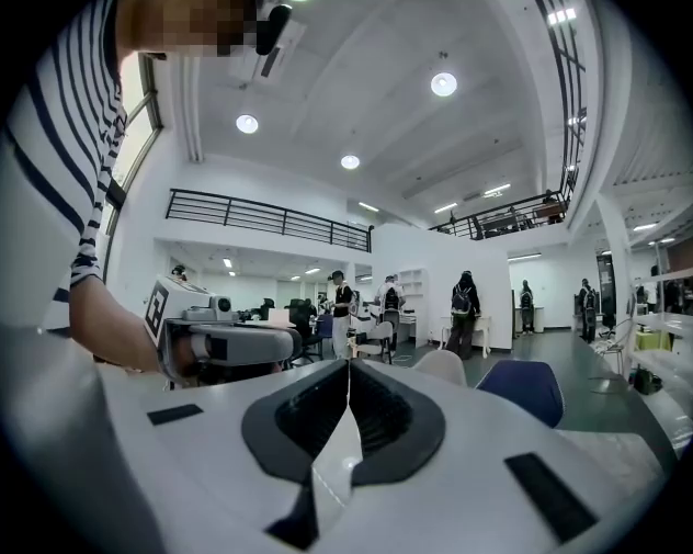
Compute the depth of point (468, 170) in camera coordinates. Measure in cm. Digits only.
484.1
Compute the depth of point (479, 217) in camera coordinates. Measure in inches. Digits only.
168.5
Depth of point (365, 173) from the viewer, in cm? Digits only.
603.0
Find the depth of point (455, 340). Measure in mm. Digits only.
2734
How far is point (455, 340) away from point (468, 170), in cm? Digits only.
632.0
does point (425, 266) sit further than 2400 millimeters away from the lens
yes
